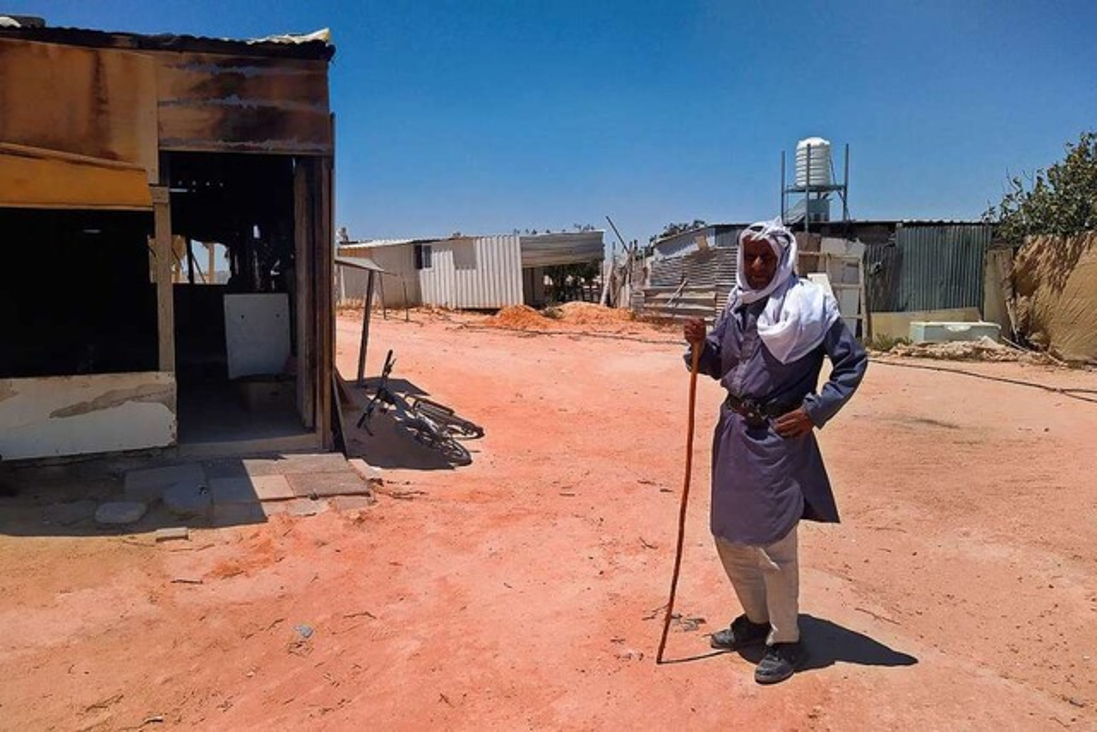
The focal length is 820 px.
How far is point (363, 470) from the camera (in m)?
6.990
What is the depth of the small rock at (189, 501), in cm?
571.9
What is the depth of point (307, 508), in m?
5.902
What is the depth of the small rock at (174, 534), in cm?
526.2
